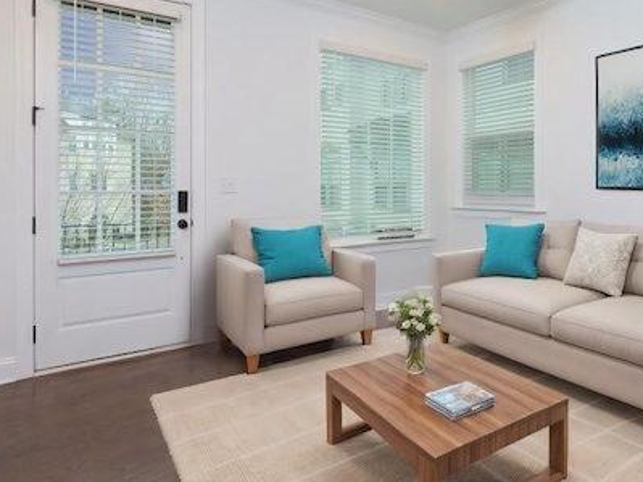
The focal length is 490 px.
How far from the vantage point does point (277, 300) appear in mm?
3198

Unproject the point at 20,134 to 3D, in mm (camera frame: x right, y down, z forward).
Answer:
(-1776, -642, 3241)

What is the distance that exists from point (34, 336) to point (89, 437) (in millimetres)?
1156

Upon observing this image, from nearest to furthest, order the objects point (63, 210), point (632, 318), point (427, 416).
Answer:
point (427, 416), point (632, 318), point (63, 210)

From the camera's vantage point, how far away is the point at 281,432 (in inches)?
94.3

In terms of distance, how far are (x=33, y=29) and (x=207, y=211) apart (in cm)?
150

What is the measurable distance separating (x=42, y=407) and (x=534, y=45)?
427cm

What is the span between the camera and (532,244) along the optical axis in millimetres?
3371

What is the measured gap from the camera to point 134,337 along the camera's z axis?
143 inches

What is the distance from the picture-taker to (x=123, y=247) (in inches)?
142

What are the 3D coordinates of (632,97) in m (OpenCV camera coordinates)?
(2.22, -1.02, 3.18)

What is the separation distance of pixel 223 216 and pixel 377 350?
1.55 m

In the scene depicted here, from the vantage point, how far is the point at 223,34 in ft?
12.5

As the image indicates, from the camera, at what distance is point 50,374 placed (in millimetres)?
3337

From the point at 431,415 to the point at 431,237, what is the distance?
10.8ft

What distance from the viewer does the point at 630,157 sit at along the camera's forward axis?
323 cm

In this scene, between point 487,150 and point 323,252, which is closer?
point 323,252

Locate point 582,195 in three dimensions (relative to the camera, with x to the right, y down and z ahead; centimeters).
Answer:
(207, -36, 361)

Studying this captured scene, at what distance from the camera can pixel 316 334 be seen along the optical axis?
3.33 metres

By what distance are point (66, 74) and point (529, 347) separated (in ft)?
10.9

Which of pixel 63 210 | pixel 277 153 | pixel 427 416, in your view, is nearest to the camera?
pixel 427 416

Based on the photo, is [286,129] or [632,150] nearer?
[632,150]

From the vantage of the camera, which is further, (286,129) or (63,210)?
(286,129)
